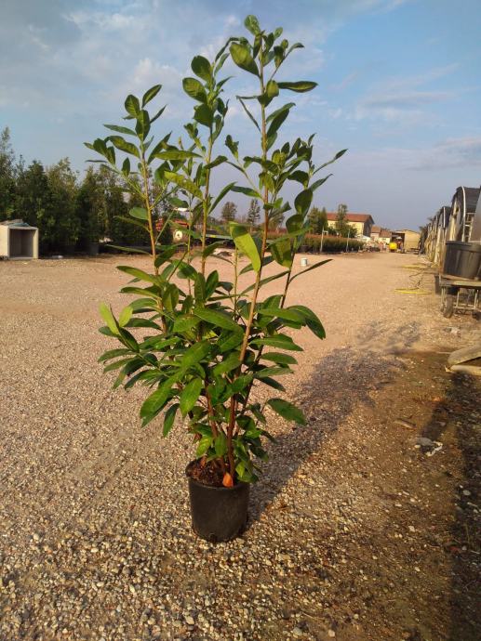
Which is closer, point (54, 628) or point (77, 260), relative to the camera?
point (54, 628)

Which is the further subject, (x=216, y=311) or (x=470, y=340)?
(x=470, y=340)

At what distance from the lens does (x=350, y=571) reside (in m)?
2.48

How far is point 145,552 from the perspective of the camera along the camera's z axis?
8.39 ft

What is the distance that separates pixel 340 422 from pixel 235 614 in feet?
8.47

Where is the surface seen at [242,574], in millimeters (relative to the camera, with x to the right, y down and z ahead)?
(9, 1299, 2414)

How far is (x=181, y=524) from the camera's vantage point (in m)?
2.82

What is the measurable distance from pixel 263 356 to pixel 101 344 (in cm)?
531

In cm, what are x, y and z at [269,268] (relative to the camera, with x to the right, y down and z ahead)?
(139, -250, 2286)

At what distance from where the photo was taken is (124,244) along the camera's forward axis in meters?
25.0

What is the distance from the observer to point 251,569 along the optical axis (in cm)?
245

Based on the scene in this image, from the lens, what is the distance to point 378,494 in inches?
129

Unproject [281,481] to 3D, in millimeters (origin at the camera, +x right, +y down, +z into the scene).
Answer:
(293, 1154, 3381)

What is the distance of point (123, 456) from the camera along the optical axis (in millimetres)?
3658

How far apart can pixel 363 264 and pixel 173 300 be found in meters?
33.2

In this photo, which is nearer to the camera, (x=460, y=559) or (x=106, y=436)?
(x=460, y=559)

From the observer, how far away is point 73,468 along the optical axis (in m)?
3.45

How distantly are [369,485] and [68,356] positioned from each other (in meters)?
4.43

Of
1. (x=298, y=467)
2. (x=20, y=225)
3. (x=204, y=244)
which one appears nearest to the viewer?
(x=204, y=244)

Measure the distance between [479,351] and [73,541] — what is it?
18.7 ft

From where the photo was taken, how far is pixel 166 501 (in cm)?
307

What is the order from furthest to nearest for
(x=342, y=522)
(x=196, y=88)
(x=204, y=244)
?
1. (x=342, y=522)
2. (x=204, y=244)
3. (x=196, y=88)

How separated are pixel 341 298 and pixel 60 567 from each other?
12392 millimetres
